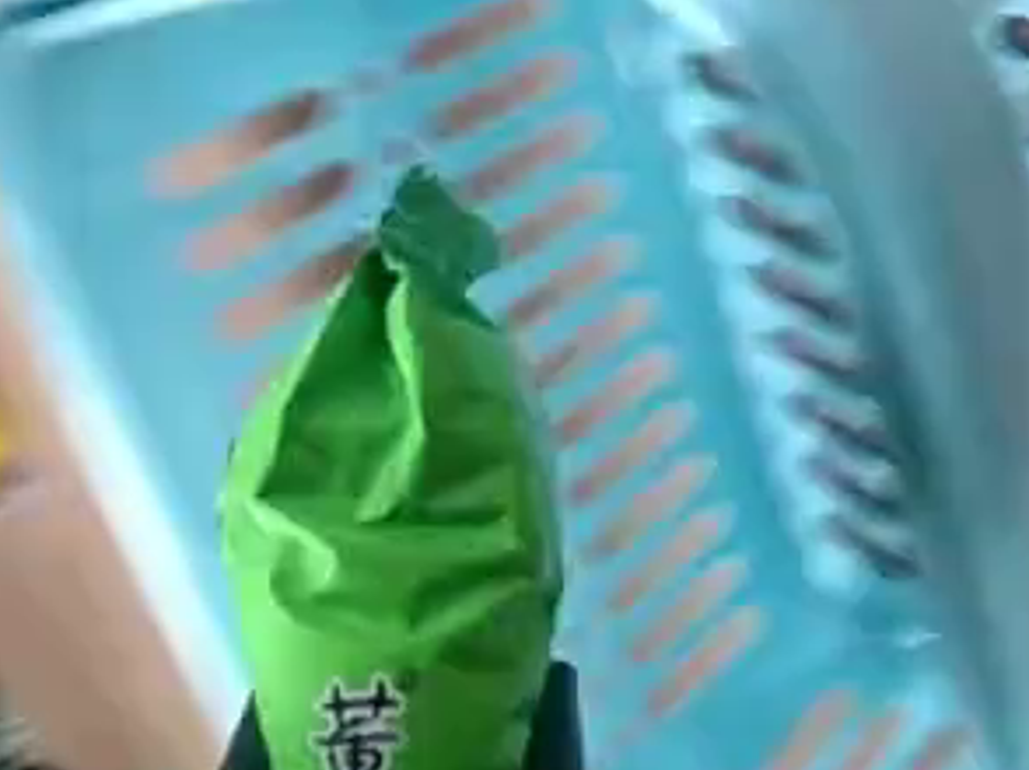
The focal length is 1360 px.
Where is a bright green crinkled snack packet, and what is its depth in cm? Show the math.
Location: (390, 505)
Edges: (246, 648), (556, 613)
Size in the image = √((556 - 246)² + (648 - 613)²) = 312 px
Real size ≈ 2.8 cm
Depth = focal length × real size / size in the image = 1360 × 2.8 / 312 = 12.2 cm
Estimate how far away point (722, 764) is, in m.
0.41
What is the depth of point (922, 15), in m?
0.13
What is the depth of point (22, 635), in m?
1.26
